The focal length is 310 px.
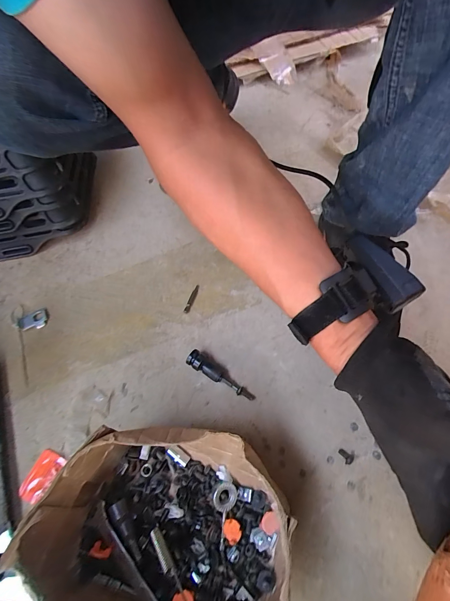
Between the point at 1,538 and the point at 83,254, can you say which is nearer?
the point at 1,538

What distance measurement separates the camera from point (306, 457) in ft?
1.13

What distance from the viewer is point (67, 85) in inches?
9.51

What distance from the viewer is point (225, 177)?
246 mm

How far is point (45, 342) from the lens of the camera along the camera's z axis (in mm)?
441

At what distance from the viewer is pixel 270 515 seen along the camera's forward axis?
305 mm

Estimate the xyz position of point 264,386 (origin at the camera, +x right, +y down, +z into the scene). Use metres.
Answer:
(0.049, 0.108, 0.387)

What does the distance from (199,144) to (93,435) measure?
0.27m

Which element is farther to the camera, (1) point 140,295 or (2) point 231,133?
(1) point 140,295

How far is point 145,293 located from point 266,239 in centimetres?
27.3

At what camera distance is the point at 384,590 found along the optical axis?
28.4 centimetres

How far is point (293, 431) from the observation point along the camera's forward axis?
0.36 meters

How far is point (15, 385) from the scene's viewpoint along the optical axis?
1.327 feet

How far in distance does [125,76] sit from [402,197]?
25.2 centimetres

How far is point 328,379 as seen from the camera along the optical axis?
38.8cm

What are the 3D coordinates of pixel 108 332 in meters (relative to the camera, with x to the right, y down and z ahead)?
(-0.163, 0.045, 0.432)

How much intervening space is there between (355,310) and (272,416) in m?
0.20

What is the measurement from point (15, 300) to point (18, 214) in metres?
0.13

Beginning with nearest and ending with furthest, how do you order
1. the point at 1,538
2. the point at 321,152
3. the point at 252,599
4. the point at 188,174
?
1. the point at 188,174
2. the point at 252,599
3. the point at 1,538
4. the point at 321,152

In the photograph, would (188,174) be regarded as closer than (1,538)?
Yes

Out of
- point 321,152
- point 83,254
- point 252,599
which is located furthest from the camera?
point 321,152

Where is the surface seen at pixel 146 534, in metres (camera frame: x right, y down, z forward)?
(-0.077, 0.229, 0.303)

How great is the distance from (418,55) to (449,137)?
64 mm
